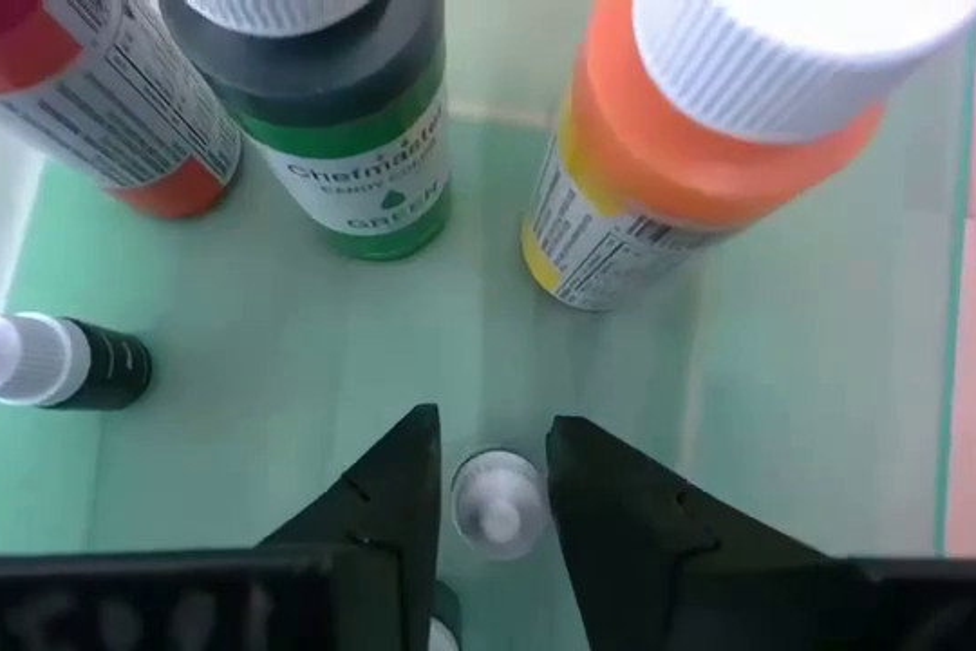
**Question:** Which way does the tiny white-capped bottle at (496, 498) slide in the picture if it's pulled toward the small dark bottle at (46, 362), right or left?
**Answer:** left

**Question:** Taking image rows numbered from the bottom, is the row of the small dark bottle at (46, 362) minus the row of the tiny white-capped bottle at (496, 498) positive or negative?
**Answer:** positive

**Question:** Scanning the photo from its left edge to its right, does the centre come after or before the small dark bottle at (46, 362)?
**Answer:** after

